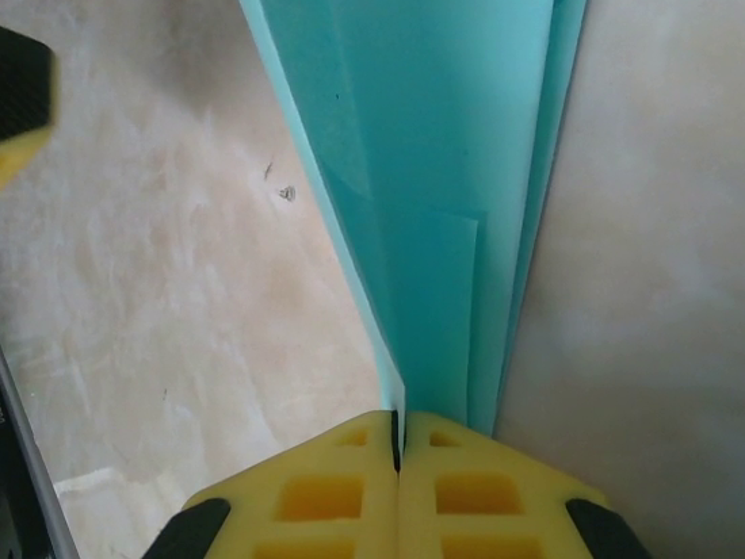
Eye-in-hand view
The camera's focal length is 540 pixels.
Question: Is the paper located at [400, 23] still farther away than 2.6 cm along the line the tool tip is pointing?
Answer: Yes

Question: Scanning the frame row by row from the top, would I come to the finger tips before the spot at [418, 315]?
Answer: No

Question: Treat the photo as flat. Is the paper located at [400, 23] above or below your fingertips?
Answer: Above

